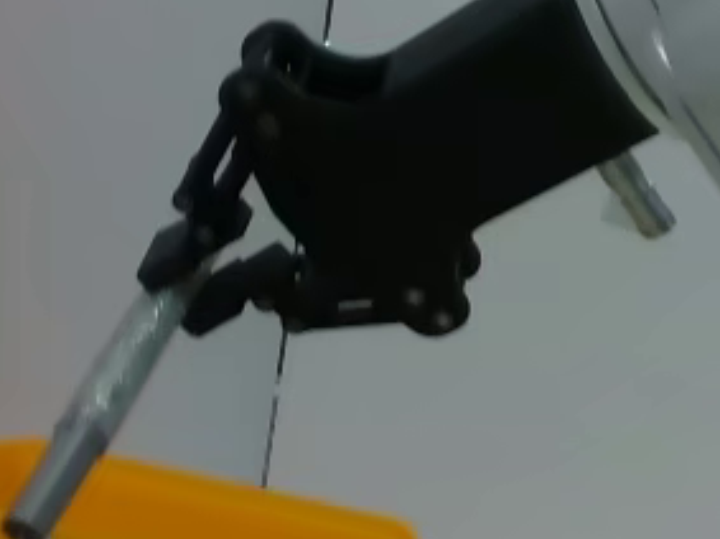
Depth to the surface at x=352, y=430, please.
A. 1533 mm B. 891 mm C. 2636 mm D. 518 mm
B. 891 mm

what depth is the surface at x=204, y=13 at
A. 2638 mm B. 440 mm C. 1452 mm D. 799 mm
D. 799 mm

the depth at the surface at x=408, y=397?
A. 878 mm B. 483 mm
A. 878 mm

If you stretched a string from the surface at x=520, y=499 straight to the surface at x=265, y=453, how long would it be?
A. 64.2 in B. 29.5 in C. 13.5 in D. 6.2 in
D. 6.2 in

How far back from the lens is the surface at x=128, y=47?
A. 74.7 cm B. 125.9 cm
A. 74.7 cm

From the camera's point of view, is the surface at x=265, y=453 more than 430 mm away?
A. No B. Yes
B. Yes

